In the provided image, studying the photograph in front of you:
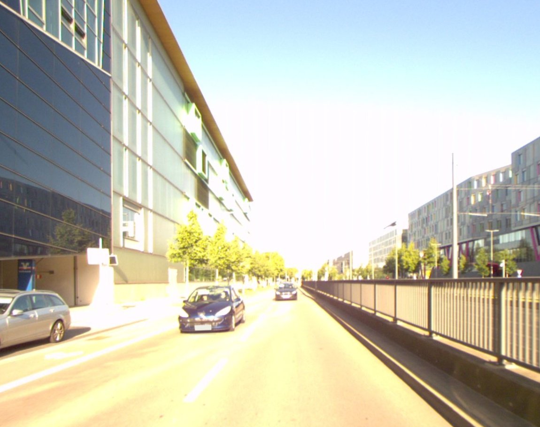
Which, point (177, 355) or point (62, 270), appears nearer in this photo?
point (177, 355)

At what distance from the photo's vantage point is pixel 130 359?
31.2ft

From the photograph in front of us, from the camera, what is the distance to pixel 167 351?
10285 millimetres

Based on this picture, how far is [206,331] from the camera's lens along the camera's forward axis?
12.7 m

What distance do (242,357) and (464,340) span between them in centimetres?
506

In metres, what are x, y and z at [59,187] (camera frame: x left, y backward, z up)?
(10.37, -22.17, 1.12)

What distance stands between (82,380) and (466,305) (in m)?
6.52

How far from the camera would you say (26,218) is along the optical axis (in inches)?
756

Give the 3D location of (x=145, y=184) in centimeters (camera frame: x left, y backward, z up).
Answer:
(966, -3489, 199)

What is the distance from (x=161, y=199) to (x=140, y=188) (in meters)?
5.00

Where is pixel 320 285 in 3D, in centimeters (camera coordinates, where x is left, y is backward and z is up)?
(-463, -3831, -668)

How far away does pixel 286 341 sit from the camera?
1132 centimetres

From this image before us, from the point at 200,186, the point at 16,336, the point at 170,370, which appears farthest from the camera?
the point at 200,186

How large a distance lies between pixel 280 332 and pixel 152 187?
2593 centimetres

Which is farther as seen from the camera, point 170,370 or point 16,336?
point 16,336

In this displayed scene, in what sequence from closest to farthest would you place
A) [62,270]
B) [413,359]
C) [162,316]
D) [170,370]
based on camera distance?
[413,359]
[170,370]
[162,316]
[62,270]

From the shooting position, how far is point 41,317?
1111 centimetres

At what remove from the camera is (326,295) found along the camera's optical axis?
92.4 feet

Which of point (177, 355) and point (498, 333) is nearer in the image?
point (498, 333)

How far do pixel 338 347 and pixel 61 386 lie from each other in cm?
601

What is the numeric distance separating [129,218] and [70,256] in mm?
12634

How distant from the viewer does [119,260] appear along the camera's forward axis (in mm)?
27514

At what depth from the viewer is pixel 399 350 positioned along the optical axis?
831cm
